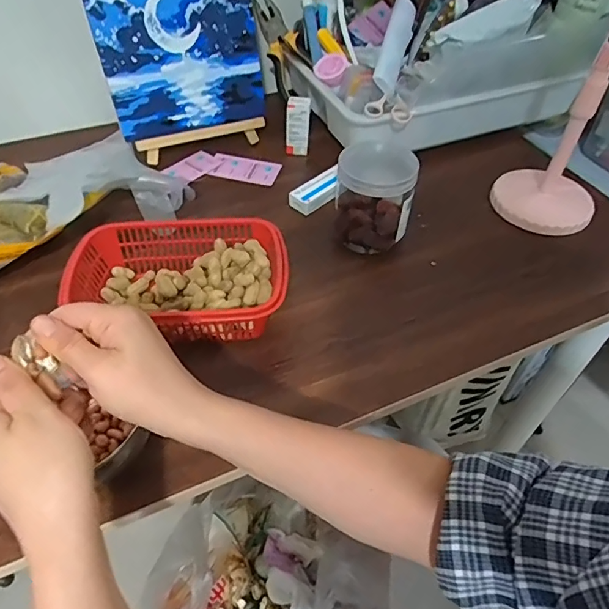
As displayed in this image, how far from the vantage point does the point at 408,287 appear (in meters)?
0.525

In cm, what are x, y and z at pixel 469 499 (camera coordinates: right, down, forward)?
(10.9, 12.9, 31.5)

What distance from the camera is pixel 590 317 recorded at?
1.654 ft

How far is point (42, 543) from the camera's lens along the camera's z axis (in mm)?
240

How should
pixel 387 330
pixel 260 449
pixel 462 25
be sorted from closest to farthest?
pixel 260 449 < pixel 387 330 < pixel 462 25

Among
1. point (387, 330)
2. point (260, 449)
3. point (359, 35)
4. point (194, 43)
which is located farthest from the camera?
point (359, 35)

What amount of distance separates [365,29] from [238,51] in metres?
0.180

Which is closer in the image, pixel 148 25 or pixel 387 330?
pixel 387 330

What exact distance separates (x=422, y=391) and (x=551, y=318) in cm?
17.9

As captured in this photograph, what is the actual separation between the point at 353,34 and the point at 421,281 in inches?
14.83

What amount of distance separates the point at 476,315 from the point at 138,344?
348 mm

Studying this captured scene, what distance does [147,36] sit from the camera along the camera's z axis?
570 millimetres

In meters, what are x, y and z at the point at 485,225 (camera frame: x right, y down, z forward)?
(0.227, -0.099, 0.598)

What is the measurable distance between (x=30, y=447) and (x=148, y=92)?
0.489 m

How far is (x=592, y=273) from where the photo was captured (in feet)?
1.765

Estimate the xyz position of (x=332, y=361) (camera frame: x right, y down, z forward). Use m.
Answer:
(0.027, 0.055, 0.459)

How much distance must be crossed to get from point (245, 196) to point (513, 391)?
92.3 centimetres

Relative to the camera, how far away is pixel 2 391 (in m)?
0.274

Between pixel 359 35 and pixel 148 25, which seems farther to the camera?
pixel 359 35

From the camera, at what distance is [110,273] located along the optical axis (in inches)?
19.60

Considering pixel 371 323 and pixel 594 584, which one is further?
pixel 371 323

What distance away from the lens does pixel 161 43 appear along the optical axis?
1.896ft

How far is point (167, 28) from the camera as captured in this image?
0.572m
